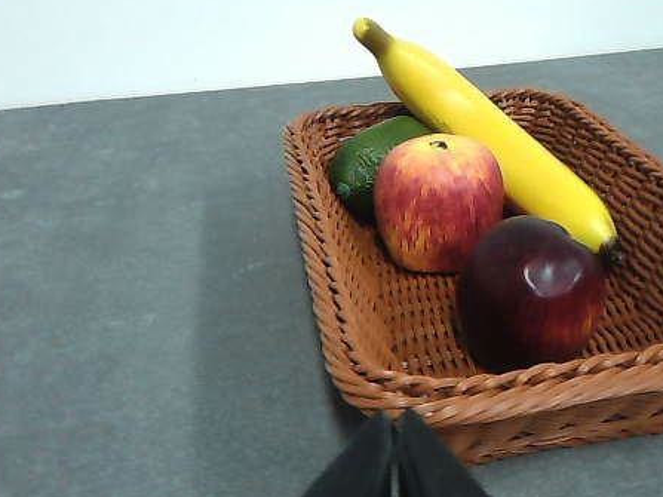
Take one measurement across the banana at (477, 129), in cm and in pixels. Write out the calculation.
Physical size ≈ 18.9 cm
Edge pixels: (355, 21), (606, 244)
Apparent size = √((606 − 355)² + (244 − 21)²) = 336 px
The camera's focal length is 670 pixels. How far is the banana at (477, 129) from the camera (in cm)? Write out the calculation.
Distance from the camera = focal length × physical size / apparent size = 670 × 18.9 / 336 = 37.7 cm
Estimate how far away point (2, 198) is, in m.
0.488
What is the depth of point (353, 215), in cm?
40.3
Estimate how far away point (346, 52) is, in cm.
70.1
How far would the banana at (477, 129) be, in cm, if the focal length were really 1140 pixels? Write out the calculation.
Distance from the camera = focal length × physical size / apparent size = 1140 × 18.9 / 336 = 64.1 cm
